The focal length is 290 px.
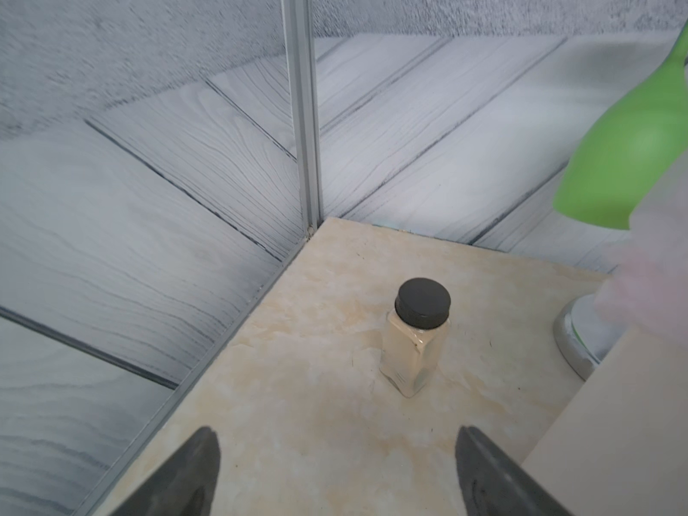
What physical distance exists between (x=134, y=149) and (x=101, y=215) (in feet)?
0.190

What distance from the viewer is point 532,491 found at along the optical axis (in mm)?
65

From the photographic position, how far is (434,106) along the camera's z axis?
1.267 ft

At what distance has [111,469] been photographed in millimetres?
240

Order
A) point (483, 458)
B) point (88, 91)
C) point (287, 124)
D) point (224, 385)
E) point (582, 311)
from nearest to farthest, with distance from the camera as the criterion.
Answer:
point (483, 458)
point (88, 91)
point (224, 385)
point (582, 311)
point (287, 124)

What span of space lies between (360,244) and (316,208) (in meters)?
0.102

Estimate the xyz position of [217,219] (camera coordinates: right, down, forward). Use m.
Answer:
(-0.149, -0.041, 0.333)

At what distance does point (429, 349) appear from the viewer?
0.229m

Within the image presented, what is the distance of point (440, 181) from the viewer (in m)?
0.429

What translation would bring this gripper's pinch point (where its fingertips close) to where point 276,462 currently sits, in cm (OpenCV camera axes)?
(-5.1, 10.2, 13.4)

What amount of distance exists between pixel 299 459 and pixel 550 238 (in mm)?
402

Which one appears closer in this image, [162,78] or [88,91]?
[88,91]

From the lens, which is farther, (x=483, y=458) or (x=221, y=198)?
(x=221, y=198)

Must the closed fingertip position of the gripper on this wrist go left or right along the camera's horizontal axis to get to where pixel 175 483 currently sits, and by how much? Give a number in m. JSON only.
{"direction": "left", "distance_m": 0.035}

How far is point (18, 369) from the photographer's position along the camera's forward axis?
17.7cm

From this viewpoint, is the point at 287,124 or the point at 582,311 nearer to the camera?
the point at 582,311

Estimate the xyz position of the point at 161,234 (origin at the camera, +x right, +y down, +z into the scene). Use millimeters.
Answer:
(-175, -20, 268)

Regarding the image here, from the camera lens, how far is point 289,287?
0.377 meters

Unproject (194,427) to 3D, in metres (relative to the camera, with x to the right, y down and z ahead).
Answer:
(-0.134, 0.142, 0.243)

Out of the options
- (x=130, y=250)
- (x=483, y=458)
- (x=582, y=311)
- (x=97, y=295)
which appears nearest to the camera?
(x=483, y=458)

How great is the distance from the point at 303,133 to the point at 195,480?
410mm

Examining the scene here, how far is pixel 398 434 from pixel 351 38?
0.426 metres

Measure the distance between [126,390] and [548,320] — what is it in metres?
0.450

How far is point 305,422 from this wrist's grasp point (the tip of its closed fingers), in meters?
0.181

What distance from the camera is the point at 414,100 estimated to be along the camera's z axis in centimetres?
38.9

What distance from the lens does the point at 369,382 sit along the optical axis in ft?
0.923

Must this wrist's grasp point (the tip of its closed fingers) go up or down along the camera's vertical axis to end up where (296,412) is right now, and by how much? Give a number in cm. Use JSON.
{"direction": "down", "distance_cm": 7.8}
